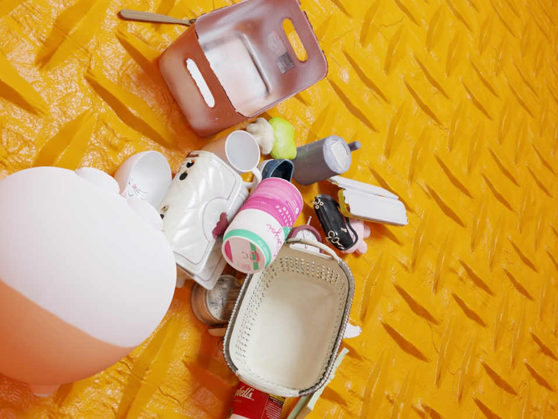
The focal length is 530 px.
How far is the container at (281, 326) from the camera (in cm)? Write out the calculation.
Edge pixels: (316, 241), (263, 392)
True size ~ 27.1 cm
Apparent size = sqrt((316 - 263)**2 + (392 - 241)**2) = 160 px
Depth = focal length * true size / apparent size = 530 * 27.1 / 160 = 89.8 cm
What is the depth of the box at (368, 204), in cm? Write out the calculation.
Edge pixels: (328, 179), (407, 223)
True size ~ 19.8 cm
Apparent size = sqrt((407 - 328)**2 + (223 - 179)**2) = 90 px
Depth = focal length * true size / apparent size = 530 * 19.8 / 90 = 116.6 cm
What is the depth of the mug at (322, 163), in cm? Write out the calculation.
Edge pixels: (293, 169), (360, 146)
True size ~ 14.6 cm
Apparent size = sqrt((360 - 293)**2 + (169 - 146)**2) = 71 px
Depth = focal length * true size / apparent size = 530 * 14.6 / 71 = 109.0 cm
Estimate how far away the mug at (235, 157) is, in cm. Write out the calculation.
Edge pixels: (212, 141), (260, 181)
True size ~ 11.2 cm
Apparent size = sqrt((260 - 212)**2 + (181 - 141)**2) = 62 px
Depth = focal length * true size / apparent size = 530 * 11.2 / 62 = 95.7 cm
